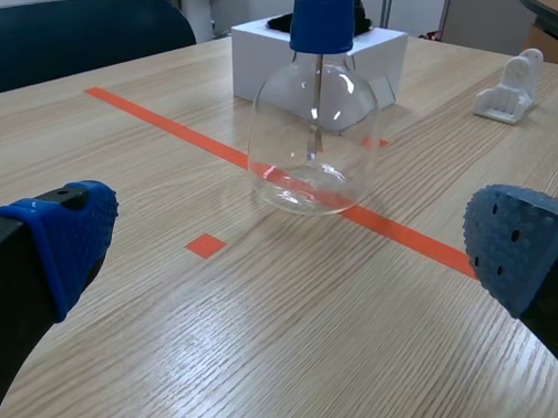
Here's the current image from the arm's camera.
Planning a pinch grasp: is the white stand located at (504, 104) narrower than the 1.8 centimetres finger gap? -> no
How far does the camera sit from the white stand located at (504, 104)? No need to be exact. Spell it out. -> forty-six centimetres
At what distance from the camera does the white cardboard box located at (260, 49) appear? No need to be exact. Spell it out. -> forty-six centimetres
